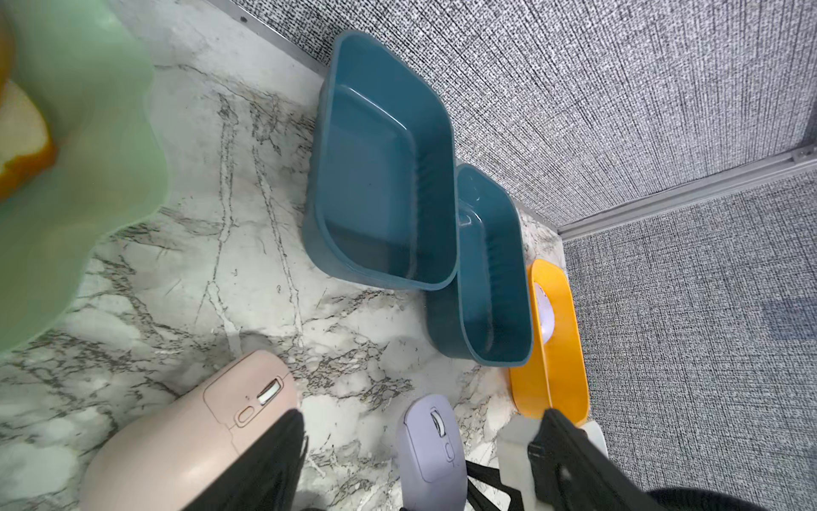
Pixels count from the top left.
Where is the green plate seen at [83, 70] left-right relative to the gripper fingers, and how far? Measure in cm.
left: 18.2 cm

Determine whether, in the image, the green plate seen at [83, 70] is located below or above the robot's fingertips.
above

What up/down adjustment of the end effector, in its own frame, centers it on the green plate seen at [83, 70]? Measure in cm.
up: 10.4 cm

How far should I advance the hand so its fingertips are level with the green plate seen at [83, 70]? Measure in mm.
121 mm

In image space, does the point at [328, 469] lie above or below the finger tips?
below

